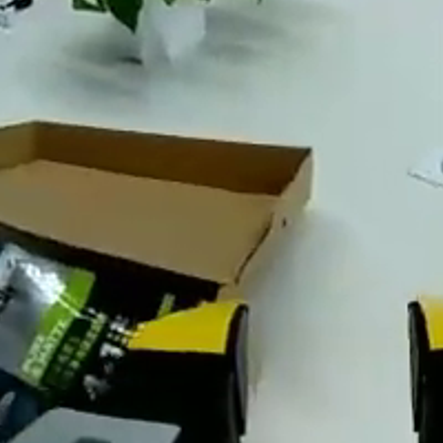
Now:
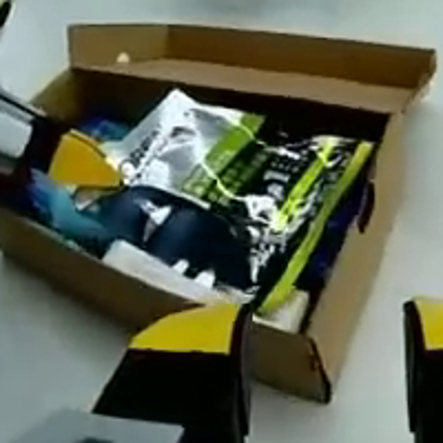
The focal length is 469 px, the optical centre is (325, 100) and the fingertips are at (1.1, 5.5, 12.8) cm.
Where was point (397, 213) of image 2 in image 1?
[264, 366]
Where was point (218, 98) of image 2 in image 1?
[51, 252]
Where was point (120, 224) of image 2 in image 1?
out of view
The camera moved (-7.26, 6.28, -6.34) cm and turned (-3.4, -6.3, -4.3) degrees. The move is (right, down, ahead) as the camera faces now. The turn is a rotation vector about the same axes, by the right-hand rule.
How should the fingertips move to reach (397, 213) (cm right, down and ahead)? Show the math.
Match in image 1: (264, 366)
Lens distortion: too large to triangulate
Depth ≈ 33.1 cm
Right of the camera ≈ 5.2 cm
Down from the camera ≈ 8.2 cm
Offset = (right, down, depth) - fingertips = (5.2, 8.2, 33.1) - (1.1, 5.5, 12.8) = (4.1, 2.7, 20.3) cm
Between the fingers? no
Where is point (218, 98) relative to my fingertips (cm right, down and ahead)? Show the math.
Match in image 1: (51, 252)
Lens distortion: too large to triangulate
Depth ≈ 32.4 cm
Right of the camera ≈ -7.6 cm
Down from the camera ≈ -0.2 cm
Offset = (right, down, depth) - fingertips = (-7.6, -0.2, 32.4) - (1.1, 5.5, 12.8) = (-8.7, -5.7, 19.6) cm
Between the fingers? no
